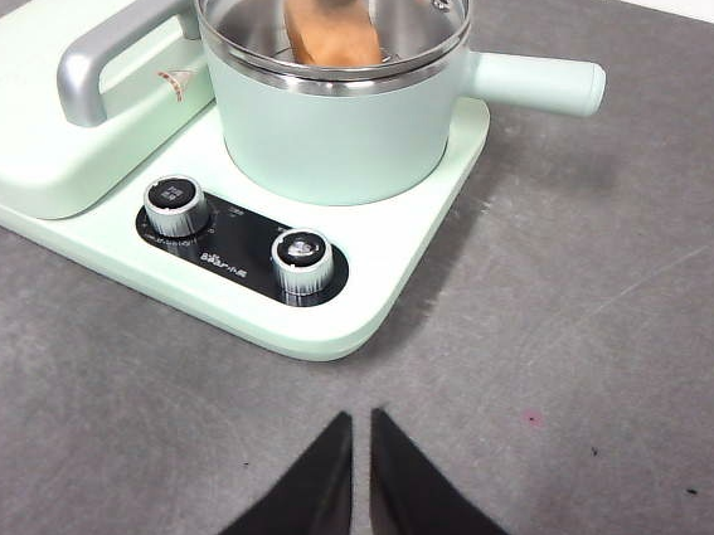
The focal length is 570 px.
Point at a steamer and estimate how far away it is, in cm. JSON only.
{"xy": [338, 126], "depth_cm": 30.6}
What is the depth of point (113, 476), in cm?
30.6
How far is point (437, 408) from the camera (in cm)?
33.5
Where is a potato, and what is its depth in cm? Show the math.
Position in the image: (334, 37)
Edges: (287, 30), (377, 30)
Apparent size = 377 - 287 = 90 px
Real size ≈ 5.4 cm
Distance = focal length × real size / apparent size = 570 × 5.4 / 90 = 34.2 cm
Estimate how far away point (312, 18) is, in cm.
33.2
